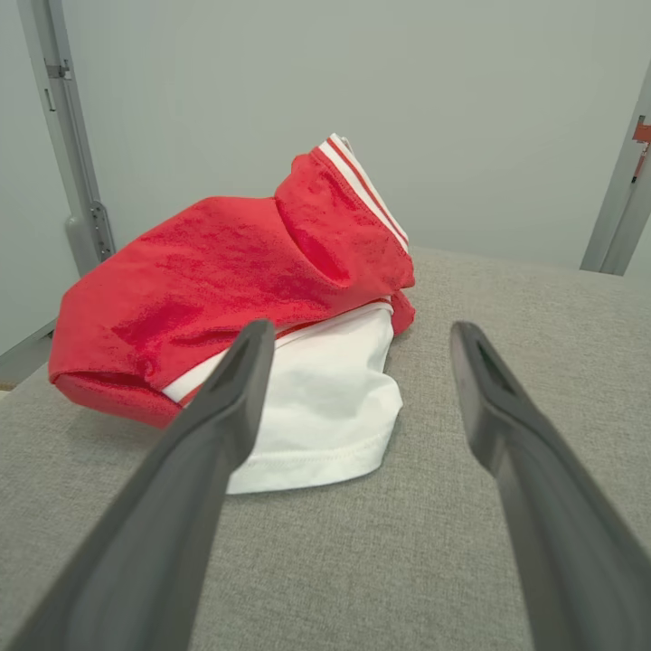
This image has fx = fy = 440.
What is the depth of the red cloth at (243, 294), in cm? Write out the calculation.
Real size ≈ 21.5 cm
Edge pixels: (56, 386), (394, 221)
Apparent size = √((394 - 56)² + (386 - 221)²) = 376 px
Distance = focal length × real size / apparent size = 440 × 21.5 / 376 = 25.2 cm
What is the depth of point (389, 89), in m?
0.699
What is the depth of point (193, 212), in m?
0.261
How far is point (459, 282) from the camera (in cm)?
41.3
